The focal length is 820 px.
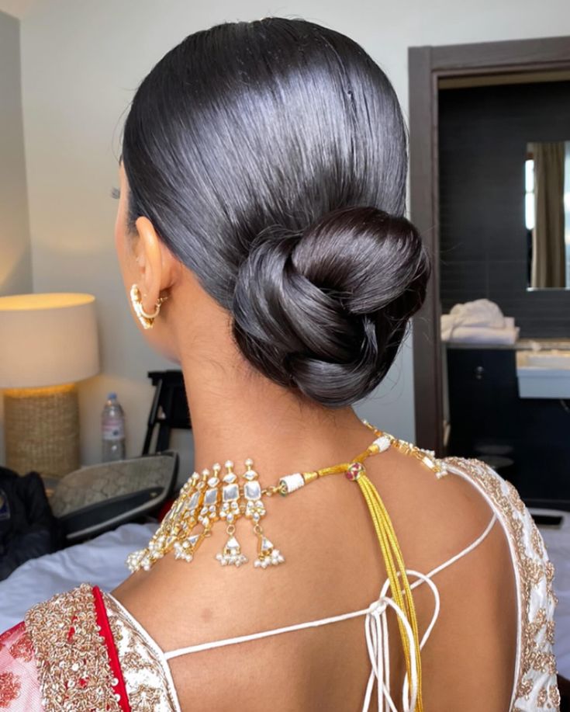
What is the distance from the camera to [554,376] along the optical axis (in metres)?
3.95

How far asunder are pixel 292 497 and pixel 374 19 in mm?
2551

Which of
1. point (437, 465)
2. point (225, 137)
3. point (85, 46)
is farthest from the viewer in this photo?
point (85, 46)

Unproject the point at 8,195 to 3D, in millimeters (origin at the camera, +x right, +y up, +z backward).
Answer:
(-1000, 581, -2971)

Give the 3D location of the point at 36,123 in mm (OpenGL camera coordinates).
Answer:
(-925, 867, -3057)

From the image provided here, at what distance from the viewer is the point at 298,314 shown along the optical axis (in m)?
0.55

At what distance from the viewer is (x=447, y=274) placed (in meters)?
4.24

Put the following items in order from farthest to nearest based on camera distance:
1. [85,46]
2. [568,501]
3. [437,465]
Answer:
[568,501] > [85,46] > [437,465]

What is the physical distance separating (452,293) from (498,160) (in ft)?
2.30

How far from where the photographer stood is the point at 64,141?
3039 mm

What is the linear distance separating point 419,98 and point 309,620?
248cm

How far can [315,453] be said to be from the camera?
0.61 meters

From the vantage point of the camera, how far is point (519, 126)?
13.4 ft

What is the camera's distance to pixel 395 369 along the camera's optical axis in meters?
2.90

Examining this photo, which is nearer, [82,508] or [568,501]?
[82,508]

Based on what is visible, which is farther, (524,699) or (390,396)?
(390,396)

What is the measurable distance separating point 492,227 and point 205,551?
3852 mm

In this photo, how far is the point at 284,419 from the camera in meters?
0.60

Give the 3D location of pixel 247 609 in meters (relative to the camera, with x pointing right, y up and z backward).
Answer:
(-0.03, -0.17, -0.55)

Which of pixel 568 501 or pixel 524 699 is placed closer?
pixel 524 699

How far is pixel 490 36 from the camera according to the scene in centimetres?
272

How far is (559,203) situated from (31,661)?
397 centimetres

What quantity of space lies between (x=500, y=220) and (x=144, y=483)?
2447 millimetres
